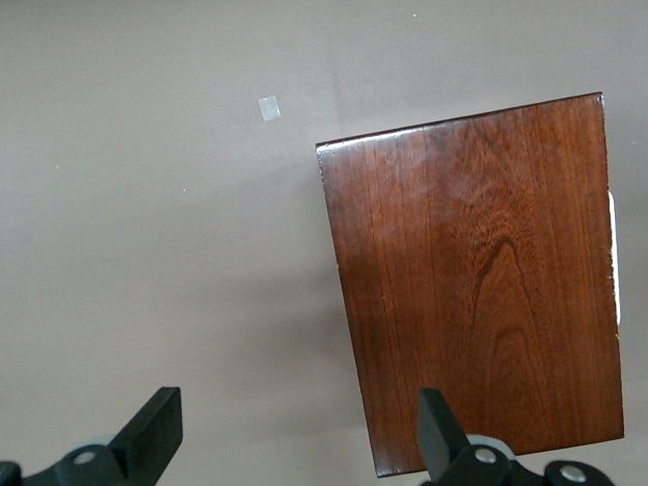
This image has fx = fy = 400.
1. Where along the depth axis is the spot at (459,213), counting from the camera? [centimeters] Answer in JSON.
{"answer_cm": 36.7}
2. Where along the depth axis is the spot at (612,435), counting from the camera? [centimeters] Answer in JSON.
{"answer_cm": 40.3}
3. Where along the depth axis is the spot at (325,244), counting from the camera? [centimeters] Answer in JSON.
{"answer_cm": 58.4}
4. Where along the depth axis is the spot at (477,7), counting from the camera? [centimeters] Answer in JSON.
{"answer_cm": 53.2}
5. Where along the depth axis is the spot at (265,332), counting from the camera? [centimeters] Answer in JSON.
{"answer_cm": 60.6}
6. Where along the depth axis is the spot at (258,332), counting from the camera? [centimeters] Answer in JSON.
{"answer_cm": 60.6}
